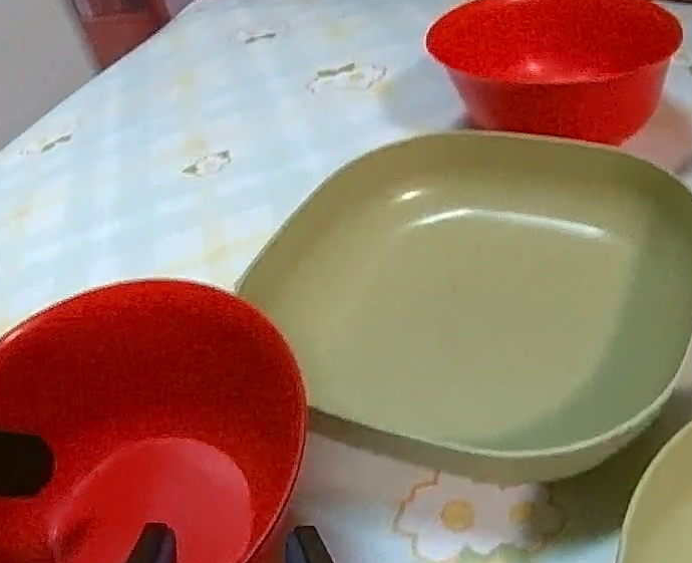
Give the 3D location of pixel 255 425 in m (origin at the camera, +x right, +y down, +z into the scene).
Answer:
(-0.021, 0.034, 0.175)

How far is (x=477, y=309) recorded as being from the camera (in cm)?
25.6

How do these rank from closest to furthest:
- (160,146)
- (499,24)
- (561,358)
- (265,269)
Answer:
(561,358) < (265,269) < (499,24) < (160,146)

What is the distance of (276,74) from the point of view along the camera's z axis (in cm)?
46.5

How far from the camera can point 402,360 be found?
0.818 feet

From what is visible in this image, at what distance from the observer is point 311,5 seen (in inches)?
22.06

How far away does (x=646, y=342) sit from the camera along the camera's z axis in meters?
0.22

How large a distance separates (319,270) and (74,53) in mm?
909

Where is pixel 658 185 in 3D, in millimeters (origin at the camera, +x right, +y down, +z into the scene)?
(111, -36, 249)

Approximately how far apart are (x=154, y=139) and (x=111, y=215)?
2.91 inches

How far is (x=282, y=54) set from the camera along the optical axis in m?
0.49

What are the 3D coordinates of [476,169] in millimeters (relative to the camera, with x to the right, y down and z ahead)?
(52, -44, 290)

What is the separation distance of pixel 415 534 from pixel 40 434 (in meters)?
0.11

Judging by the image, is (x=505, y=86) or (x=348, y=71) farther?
(x=348, y=71)

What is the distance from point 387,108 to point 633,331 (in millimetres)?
209

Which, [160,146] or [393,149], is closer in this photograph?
[393,149]

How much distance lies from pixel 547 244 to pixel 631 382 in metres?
0.07

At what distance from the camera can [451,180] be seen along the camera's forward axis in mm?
293

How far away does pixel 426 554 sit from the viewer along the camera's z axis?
0.627ft

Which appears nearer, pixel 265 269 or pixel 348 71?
pixel 265 269

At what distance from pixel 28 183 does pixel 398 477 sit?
34.3cm

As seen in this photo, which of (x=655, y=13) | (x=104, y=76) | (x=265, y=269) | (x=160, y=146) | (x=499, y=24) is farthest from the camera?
(x=104, y=76)

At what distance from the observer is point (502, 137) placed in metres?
0.28
